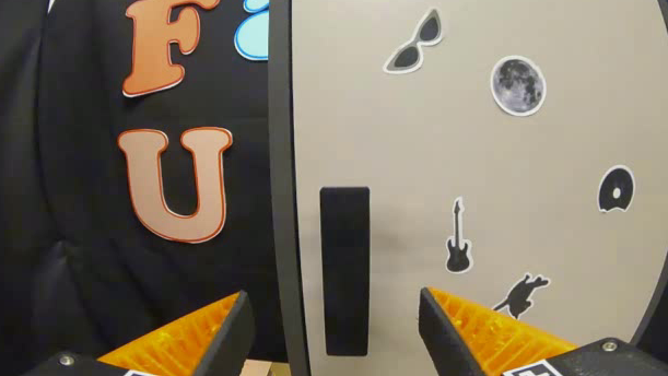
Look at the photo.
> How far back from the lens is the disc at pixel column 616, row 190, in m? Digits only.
0.215
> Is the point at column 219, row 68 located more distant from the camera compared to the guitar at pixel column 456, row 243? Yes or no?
yes
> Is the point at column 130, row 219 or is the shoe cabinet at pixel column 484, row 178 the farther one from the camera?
point at column 130, row 219
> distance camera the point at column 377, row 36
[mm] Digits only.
213
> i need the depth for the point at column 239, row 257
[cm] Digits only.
75.7
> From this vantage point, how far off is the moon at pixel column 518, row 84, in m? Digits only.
0.210
